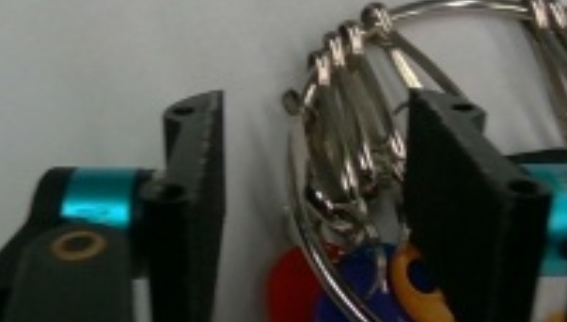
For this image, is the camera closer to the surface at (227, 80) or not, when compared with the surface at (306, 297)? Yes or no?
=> No.
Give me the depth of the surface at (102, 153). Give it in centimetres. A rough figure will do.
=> 13 cm.
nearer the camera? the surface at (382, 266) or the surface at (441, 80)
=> The surface at (382, 266).
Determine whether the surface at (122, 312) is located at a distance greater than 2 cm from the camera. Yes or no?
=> Yes.
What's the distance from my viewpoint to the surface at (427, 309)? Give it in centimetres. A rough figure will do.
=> 11 cm.
